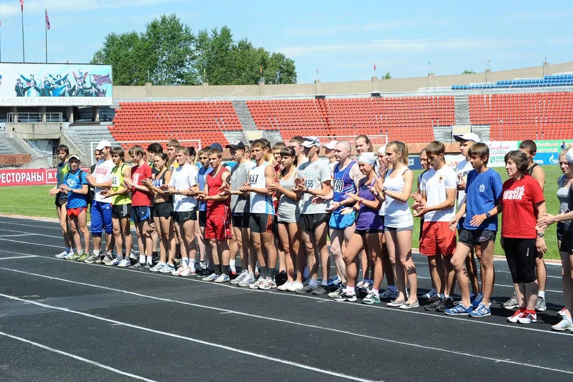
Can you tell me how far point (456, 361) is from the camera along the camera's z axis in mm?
6590

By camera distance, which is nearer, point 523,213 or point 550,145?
point 523,213

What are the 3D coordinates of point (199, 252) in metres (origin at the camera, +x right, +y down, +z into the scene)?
(-1.54, 1.09, 12.84)

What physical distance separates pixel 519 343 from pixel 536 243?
1294mm

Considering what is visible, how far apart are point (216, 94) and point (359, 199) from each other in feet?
172

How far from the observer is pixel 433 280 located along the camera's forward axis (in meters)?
9.01

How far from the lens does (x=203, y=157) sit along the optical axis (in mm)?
11359

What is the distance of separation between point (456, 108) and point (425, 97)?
264 centimetres

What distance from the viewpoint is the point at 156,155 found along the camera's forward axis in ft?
41.0

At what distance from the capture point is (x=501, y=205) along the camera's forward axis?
324 inches

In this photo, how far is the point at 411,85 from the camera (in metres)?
66.1

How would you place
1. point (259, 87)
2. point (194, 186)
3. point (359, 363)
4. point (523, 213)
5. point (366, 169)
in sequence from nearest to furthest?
point (359, 363) < point (523, 213) < point (366, 169) < point (194, 186) < point (259, 87)

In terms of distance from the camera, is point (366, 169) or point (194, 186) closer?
point (366, 169)

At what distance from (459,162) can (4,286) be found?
6.95 metres

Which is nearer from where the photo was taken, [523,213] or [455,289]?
[523,213]

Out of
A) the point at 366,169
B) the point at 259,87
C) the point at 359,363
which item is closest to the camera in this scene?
the point at 359,363

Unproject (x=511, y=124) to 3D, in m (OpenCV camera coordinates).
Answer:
(16.82, -4.93, 54.12)

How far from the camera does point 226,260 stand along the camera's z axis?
444 inches

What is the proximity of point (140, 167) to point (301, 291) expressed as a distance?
414 centimetres

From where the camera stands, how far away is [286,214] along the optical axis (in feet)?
33.8

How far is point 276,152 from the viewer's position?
1086cm

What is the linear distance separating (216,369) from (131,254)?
773 cm

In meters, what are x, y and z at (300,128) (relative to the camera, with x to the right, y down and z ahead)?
(1.03, -4.61, 53.91)
